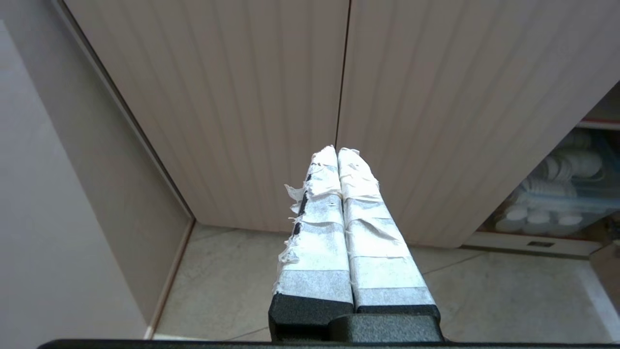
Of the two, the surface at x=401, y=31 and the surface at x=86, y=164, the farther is the surface at x=86, y=164.
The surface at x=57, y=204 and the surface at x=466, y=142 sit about 74.1 centimeters from each other.
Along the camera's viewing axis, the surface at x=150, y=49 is 50.2 centimeters out.
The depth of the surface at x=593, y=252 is 94.3 centimeters.
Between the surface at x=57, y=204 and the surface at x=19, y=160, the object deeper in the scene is the surface at x=57, y=204.
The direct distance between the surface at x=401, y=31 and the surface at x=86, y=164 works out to 59.4 centimeters.
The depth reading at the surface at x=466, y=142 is 60.2 centimeters.
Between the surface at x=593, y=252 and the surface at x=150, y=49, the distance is 126.1 centimeters.
